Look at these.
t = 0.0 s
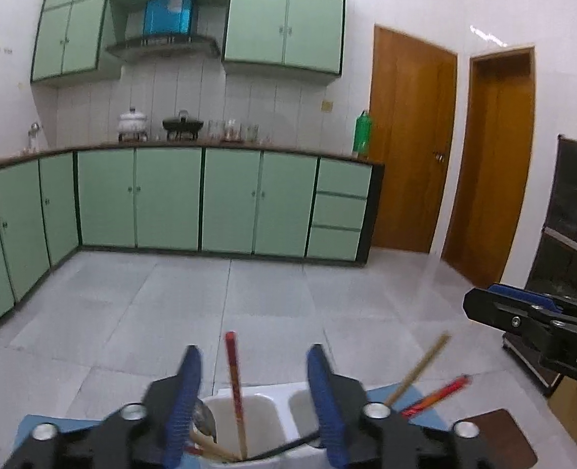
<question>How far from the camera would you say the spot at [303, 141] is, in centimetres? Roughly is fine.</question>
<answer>Approximately 244 centimetres.</answer>
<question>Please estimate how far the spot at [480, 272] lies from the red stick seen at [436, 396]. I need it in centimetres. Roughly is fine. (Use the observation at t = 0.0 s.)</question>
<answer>Approximately 262 centimetres.</answer>
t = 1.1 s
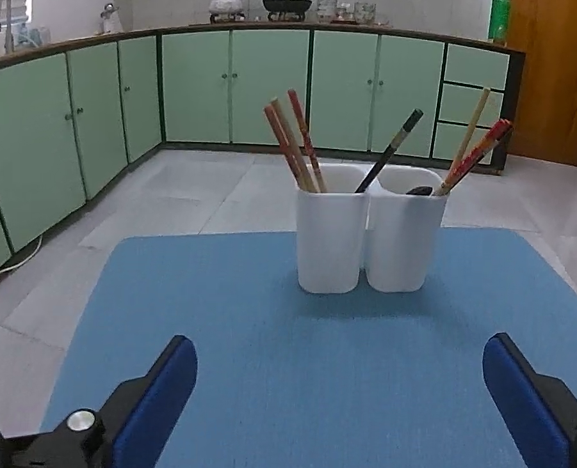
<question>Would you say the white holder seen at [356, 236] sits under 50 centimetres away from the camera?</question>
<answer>Yes.</answer>
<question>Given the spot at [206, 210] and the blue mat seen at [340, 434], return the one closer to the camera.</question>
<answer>The blue mat seen at [340, 434].</answer>
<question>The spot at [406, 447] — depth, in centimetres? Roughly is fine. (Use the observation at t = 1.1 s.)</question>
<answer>Approximately 26 centimetres.</answer>
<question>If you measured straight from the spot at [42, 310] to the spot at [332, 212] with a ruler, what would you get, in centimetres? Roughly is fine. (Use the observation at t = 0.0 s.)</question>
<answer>Approximately 186 centimetres.</answer>
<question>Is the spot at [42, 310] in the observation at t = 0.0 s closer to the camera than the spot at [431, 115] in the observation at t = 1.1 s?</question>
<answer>Yes.</answer>
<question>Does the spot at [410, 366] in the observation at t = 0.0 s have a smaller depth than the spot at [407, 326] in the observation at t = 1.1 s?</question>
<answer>No.</answer>
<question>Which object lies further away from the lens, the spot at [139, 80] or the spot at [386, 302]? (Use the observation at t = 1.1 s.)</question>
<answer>The spot at [139, 80].</answer>
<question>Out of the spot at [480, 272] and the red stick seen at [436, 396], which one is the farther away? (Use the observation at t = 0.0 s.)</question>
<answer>The spot at [480, 272].</answer>
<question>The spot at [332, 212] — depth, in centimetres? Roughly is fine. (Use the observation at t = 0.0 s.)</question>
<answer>Approximately 209 centimetres.</answer>
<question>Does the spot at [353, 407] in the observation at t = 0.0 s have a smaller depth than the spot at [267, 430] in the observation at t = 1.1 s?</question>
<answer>Yes.</answer>
